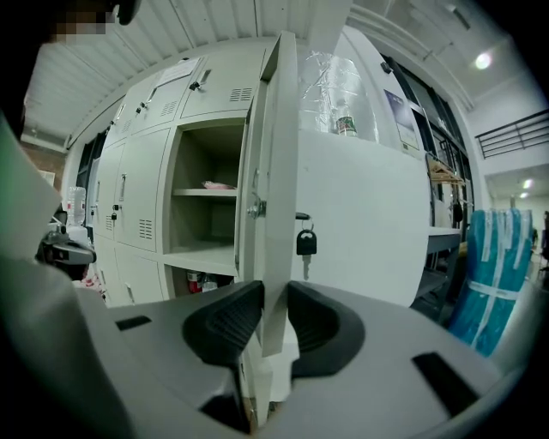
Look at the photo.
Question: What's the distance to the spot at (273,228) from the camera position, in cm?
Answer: Around 10.2 cm

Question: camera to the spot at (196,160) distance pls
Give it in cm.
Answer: Around 48.0 cm

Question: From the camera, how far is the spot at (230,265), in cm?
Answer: Around 32.1 cm

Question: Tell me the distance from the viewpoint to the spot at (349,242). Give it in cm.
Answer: Around 25.8 cm

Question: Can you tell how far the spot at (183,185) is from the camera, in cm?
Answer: Around 41.5 cm

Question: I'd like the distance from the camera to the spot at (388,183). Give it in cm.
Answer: Around 25.3 cm

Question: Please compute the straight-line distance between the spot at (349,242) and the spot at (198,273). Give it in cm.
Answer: Around 55.1 cm

